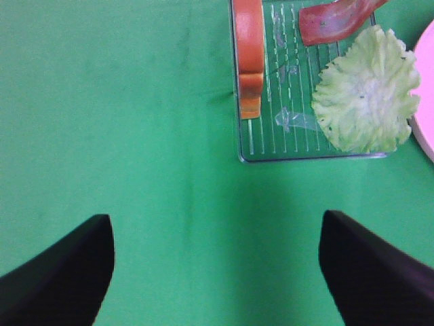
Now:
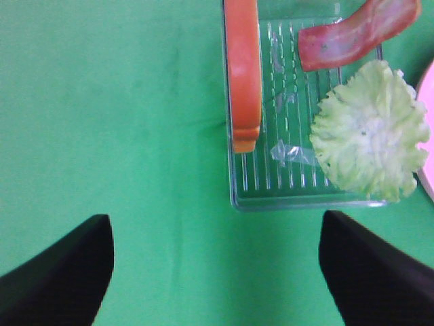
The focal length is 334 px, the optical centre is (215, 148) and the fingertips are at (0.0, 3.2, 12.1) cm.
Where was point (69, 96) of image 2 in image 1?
[90, 71]
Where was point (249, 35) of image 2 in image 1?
out of view
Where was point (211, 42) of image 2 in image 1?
[219, 21]
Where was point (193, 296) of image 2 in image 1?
[203, 252]
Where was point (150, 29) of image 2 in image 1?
[163, 12]
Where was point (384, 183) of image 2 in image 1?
[382, 138]
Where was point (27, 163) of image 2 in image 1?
[49, 130]
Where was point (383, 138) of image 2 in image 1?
[379, 96]
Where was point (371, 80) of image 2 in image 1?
[367, 46]
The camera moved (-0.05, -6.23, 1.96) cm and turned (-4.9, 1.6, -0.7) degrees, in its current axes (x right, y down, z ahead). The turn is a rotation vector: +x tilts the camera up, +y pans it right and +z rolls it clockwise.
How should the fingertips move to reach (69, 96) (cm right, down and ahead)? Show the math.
In image 1: (90, 71)
Lens distortion: small
With the camera's turn undone = (90, 71) rotated by (4.9, -1.6, 0.7) degrees = (77, 38)
Shift in y = 38 - 96 = -58 px
Pixels from centre = 38 - 148 = -110 px
Depth = (focal length · move down - pixels from centre · move ahead) / shift = (334 · (-6.23) - (-110) · 1.96) / (-58) = (-2080.82 - (-215.6)) / (-58) = -1865.22 / (-58) = 32.2 cm
Right of the camera ≈ -13.9 cm
Down from the camera ≈ -4.9 cm
Offset = (right, down, depth) - fingertips = (-13.9, -4.9, 32.2) - (0.0, 3.2, 12.1) = (-13.9, -8.1, 20.1) cm
Is that point where the fingertips would close? no
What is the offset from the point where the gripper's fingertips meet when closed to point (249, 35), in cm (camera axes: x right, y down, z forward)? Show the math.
In image 1: out of view, so can't triangulate
Depth ≈ 20.4 cm
Right of the camera = (x - centre x) · depth / focal length = (249 - 215) · 20.4 / 334 = 2.1 cm
Down from the camera = (y - centre y) · depth / focal length = (35 - 148) · 20.4 / 334 = -6.9 cm
Offset = (right, down, depth) - fingertips = (2.1, -6.9, 20.4) - (0.0, 3.2, 12.1) = (2.1, -10.1, 8.3) cm
Is that point where the fingertips would close? no
